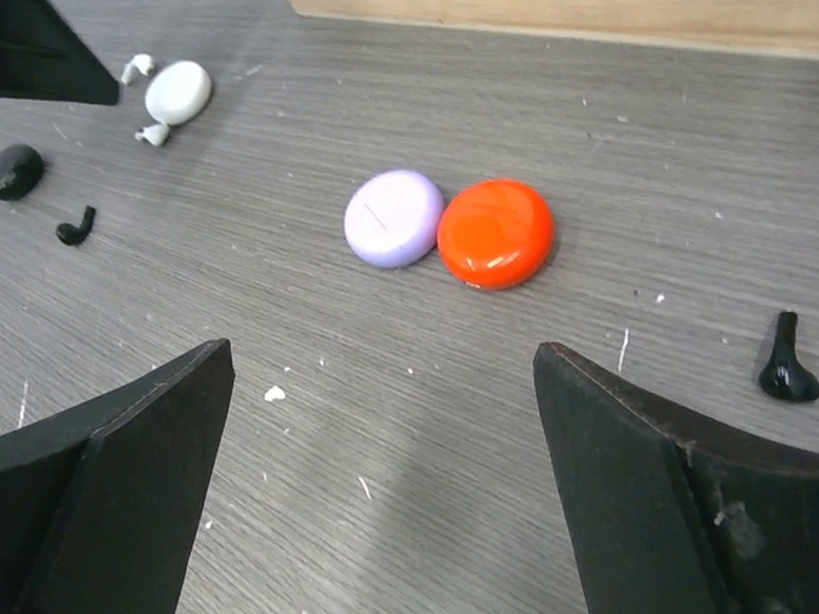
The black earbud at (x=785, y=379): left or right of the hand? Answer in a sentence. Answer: Compared with the jaws, the black earbud at (x=785, y=379) is off to the right.
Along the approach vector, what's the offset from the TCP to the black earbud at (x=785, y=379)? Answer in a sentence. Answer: The remaining forward travel before the fingers are even with the black earbud at (x=785, y=379) is 0.8 centimetres.
